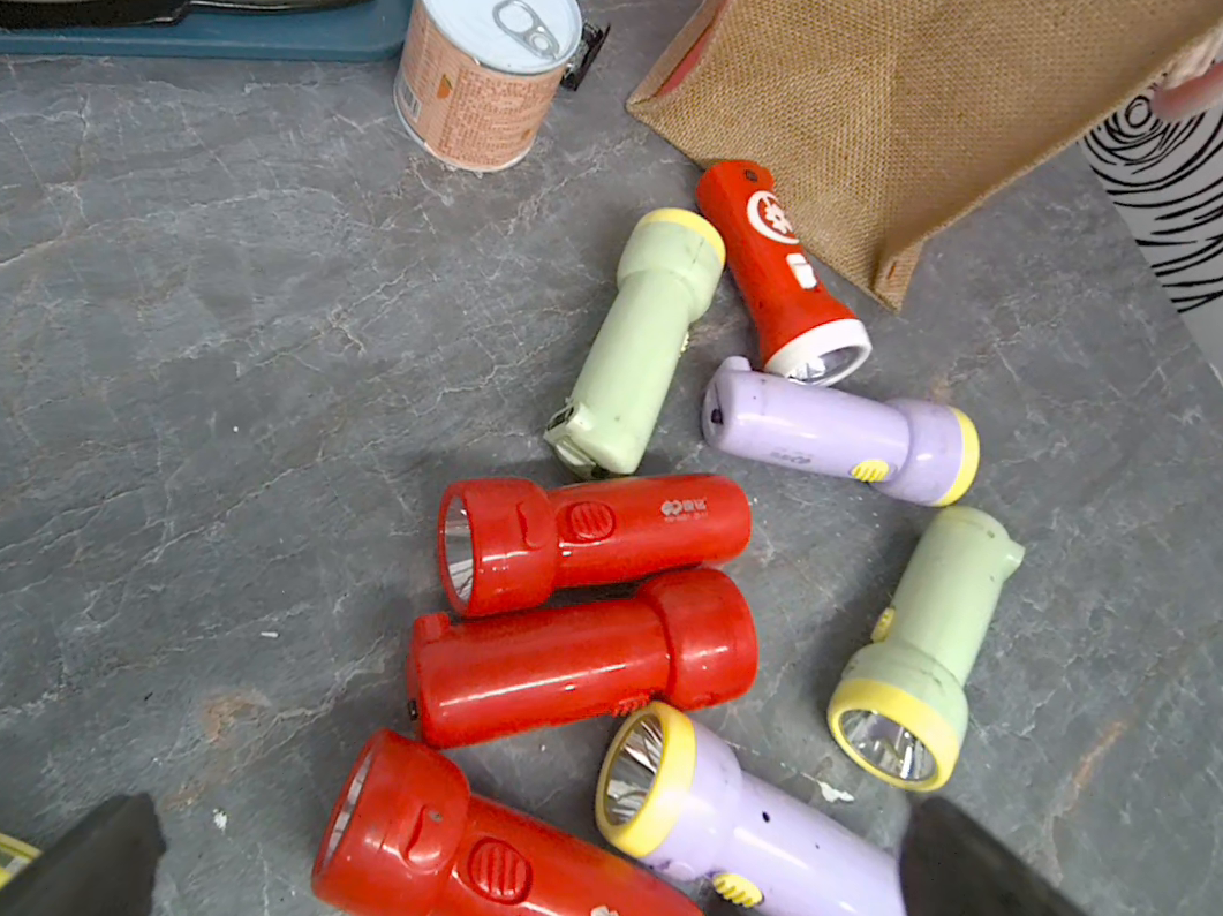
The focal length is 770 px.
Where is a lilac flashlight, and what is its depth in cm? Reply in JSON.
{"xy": [701, 820], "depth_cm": 24.6}
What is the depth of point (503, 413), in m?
0.328
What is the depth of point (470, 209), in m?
0.367
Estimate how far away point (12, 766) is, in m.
0.228
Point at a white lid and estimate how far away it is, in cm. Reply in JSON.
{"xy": [501, 5], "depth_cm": 34.2}
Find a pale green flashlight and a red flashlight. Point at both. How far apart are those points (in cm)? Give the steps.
Pale green flashlight: pixel (670, 258), depth ≈ 34.0 cm
Red flashlight: pixel (525, 542), depth ≈ 26.1 cm
Gap across the image ≈ 12.0 cm
Depth gap = 34.0 - 26.1 = 7.9 cm
Distance = sqrt(gap across the image^2 + depth gap^2) = sqrt(12.0^2 + 7.9^2) = 14.4 cm
